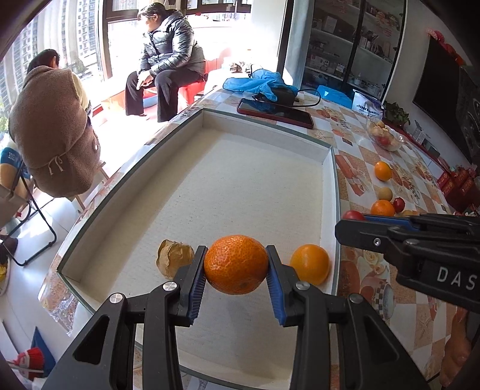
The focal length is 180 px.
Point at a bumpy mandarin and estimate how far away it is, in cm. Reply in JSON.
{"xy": [235, 264], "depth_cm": 9.0}
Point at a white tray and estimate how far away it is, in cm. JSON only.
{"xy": [328, 192], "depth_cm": 20.1}
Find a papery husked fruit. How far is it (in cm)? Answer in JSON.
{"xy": [174, 257], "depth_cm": 12.4}
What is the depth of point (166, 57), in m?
0.89
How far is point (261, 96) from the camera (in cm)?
39.6
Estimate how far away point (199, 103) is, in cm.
34.5
